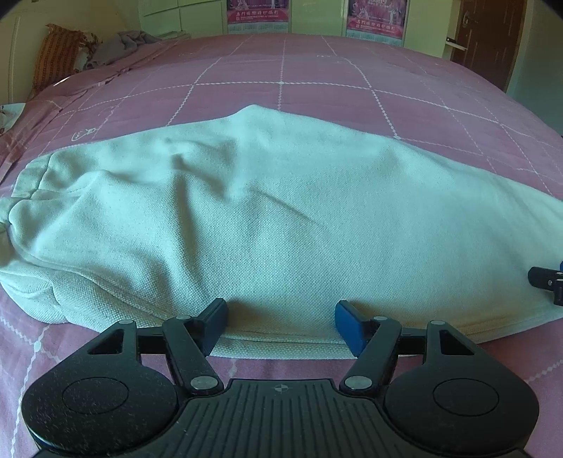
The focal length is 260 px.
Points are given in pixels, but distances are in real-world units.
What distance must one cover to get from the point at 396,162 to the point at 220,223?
0.18 metres

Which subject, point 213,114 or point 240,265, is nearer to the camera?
point 240,265

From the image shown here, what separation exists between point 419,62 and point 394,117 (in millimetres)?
703

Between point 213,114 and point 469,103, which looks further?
point 469,103

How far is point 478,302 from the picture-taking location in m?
0.15

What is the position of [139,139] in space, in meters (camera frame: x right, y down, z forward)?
(-0.170, -0.124, 0.265)

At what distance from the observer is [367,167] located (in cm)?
23.5

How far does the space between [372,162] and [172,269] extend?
0.20m

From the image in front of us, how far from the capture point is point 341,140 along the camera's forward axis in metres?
0.26

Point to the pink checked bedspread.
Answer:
(317, 70)

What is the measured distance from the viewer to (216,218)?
0.624 ft

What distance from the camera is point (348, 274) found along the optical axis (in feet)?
0.55

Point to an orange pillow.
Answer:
(58, 56)

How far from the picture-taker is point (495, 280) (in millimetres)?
161

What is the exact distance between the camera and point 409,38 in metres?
1.23

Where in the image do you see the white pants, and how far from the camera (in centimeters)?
[282, 218], 19.4 centimeters

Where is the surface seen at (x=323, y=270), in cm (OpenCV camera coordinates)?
(2.7, 1.8, 16.9)

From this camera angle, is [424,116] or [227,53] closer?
[424,116]

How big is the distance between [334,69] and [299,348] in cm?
50.2

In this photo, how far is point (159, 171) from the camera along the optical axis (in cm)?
20.6
